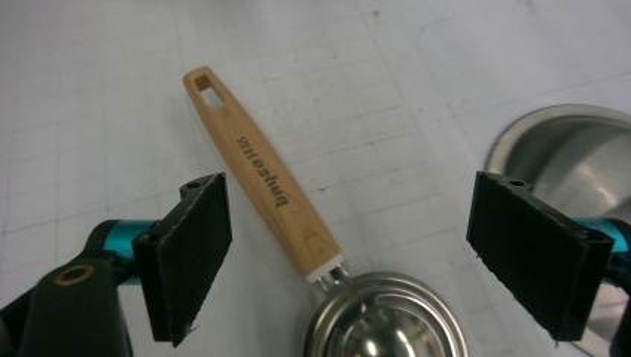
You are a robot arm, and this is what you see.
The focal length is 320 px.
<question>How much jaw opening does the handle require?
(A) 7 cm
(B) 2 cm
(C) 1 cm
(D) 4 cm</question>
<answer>(B)</answer>
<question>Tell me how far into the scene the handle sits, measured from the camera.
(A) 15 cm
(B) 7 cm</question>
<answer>(A)</answer>
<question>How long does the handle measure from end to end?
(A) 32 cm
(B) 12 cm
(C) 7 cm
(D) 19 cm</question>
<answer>(B)</answer>
